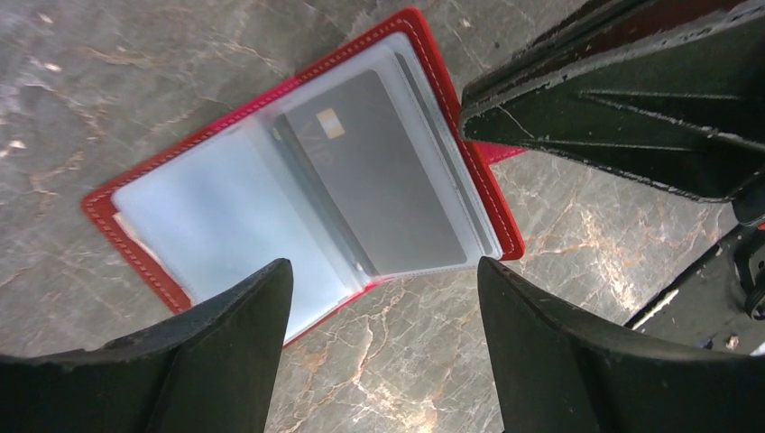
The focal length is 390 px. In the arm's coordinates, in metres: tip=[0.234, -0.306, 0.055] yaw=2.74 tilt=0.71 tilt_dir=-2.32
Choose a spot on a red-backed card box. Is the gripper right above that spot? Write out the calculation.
Red-backed card box: pixel (333, 179)
Where the gripper would land: (366, 246)
Gap right in the picture: about -0.014 m
Gap up in the picture: about 0.031 m
Picture right, in the arm's axes = (cos(yaw), sin(yaw)) = (cos(2.74), sin(2.74)) = (-0.920, 0.391)
Picture up, in the arm's axes = (-sin(yaw), cos(yaw)) = (-0.391, -0.920)
Move = gap right * picture right + gap up * picture up = -0.014 * (-0.920, 0.391) + 0.031 * (-0.391, -0.920) = (0.001, -0.034) m
Goal = tip + move = (0.234, -0.306) + (0.001, -0.034) = (0.235, -0.340) m
Distance to move = sqrt(0.001^2 + (-0.034)^2) = 0.034 m
Lined up (within 0.02 m)? 0.034 >= 0.02, so no
